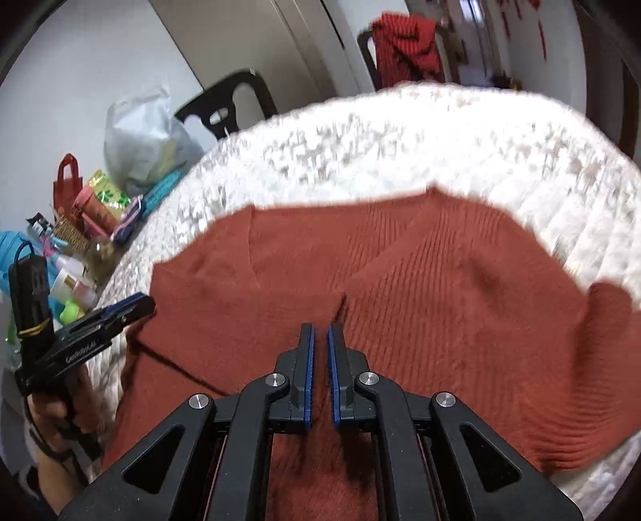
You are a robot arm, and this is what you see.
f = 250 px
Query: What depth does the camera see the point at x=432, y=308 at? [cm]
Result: 12.6 centimeters.
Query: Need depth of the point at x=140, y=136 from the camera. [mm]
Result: 532 millimeters.
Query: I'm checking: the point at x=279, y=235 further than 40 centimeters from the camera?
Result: No.
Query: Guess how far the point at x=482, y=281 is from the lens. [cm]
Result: 12.1 centimeters.
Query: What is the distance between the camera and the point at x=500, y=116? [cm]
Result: 22.9 centimeters.
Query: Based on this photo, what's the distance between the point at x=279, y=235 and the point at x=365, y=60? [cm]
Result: 102.5 centimeters.
